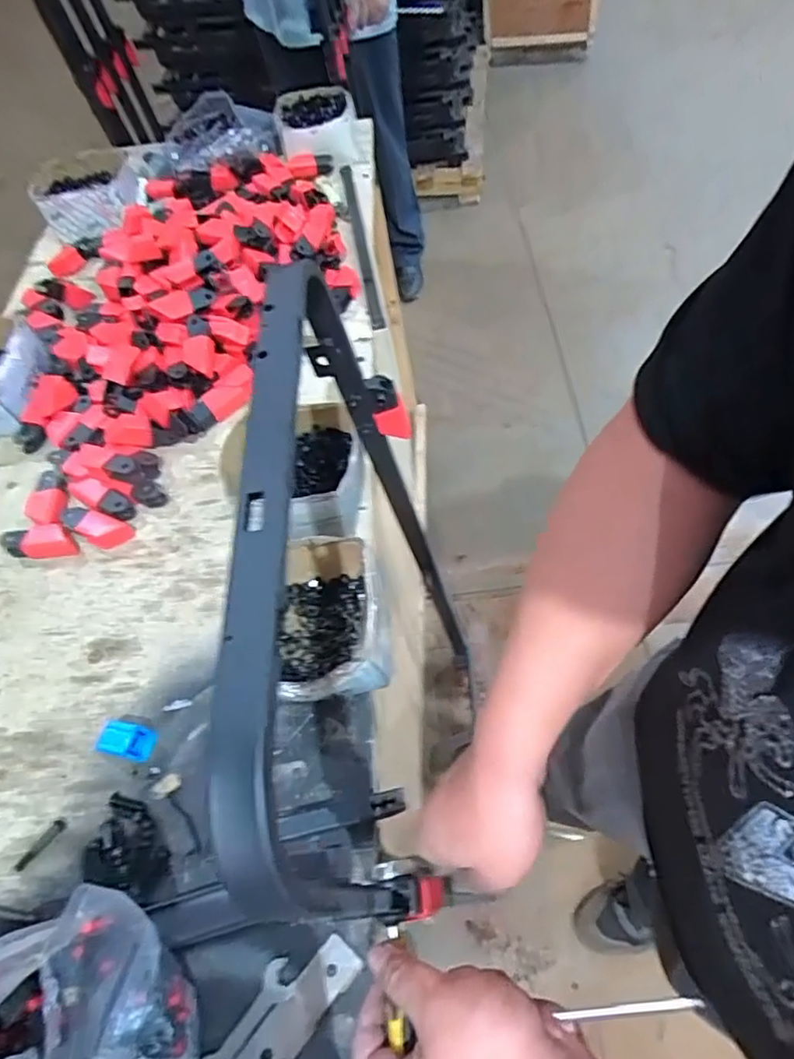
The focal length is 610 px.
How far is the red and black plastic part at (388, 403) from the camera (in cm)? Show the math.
Endpoints: (381, 375), (398, 438)
True size: about 7.4 cm
Size in the image = sqrt((398 - 381)^2 + (438 - 375)^2) = 65 px
Depth = focal length * true size / size in the image = 610 * 7.4 / 65 = 69.4 cm
